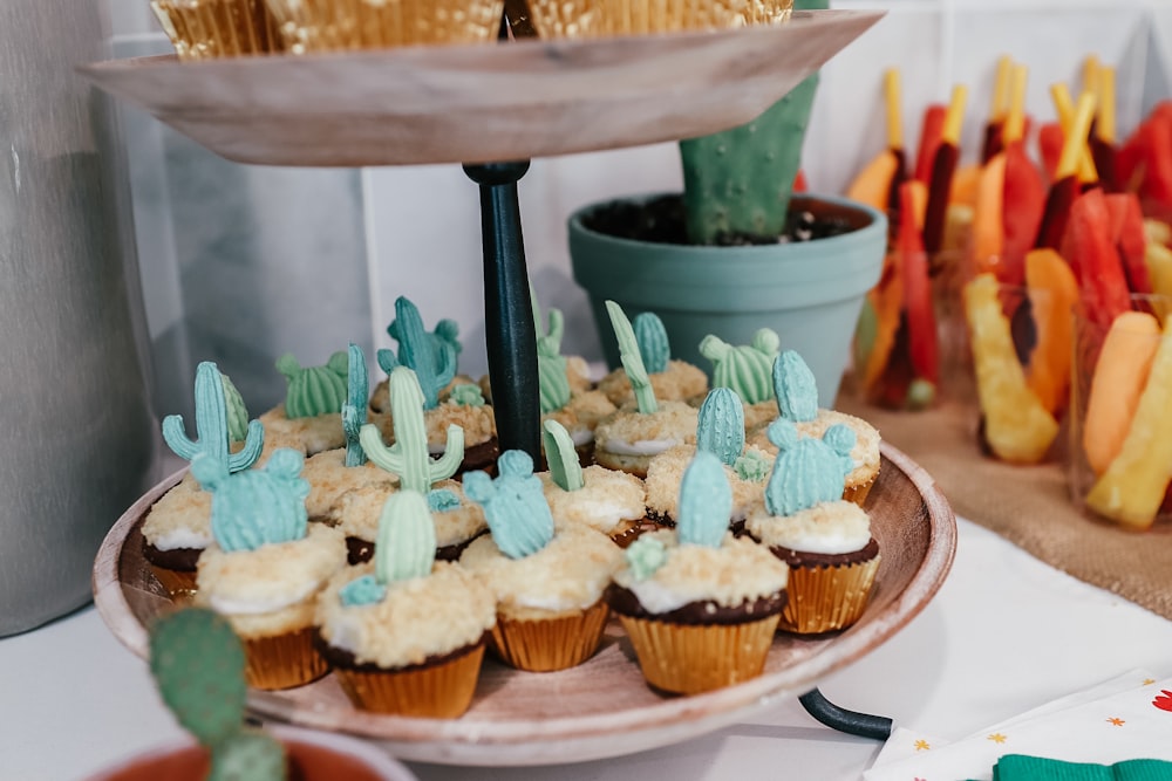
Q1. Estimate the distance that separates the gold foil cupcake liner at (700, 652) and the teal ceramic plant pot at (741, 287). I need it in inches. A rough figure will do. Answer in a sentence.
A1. The actual distance between the gold foil cupcake liner at (700, 652) and the teal ceramic plant pot at (741, 287) is close to 11in.

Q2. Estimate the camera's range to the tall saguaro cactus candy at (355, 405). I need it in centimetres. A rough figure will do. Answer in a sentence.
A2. The tall saguaro cactus candy at (355, 405) sits 63cm from the camera.

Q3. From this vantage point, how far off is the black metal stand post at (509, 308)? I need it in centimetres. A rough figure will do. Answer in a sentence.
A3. In this image, the depth of the black metal stand post at (509, 308) is roughly 60cm.

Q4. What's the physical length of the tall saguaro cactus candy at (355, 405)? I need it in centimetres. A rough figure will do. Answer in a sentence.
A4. Along its longest axis, the tall saguaro cactus candy at (355, 405) measures 5cm.

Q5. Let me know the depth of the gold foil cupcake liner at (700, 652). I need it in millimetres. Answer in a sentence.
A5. From the lens, the gold foil cupcake liner at (700, 652) is about 522mm away.

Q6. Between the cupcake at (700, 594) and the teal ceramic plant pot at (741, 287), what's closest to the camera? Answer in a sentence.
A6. Of the teal ceramic plant pot at (741, 287) and the cupcake at (700, 594), the one nearer the lens is the cupcake.

